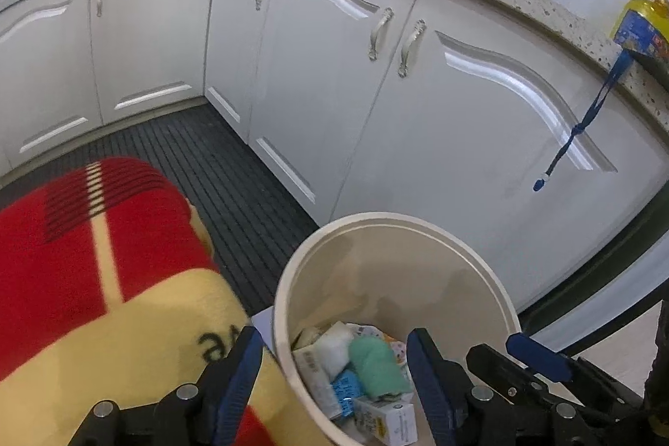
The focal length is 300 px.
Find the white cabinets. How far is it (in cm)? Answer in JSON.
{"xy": [435, 138], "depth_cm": 43.8}
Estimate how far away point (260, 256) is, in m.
0.789
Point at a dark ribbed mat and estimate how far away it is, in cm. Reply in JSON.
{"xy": [199, 172], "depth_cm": 90.1}
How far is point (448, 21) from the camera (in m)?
0.312
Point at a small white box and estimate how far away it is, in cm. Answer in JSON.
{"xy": [390, 422], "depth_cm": 29.5}
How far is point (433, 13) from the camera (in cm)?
32.0
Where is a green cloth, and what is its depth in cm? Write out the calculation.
Position in the image: (376, 369)
Edge pixels: (357, 378), (396, 357)
Apparent span = sqrt((396 - 357)^2 + (378 - 357)^2) = 44 px
Physical span: about 6.0 cm
Distance from the camera = focal length * physical span / apparent span = 300 * 6.0 / 44 = 40.9 cm
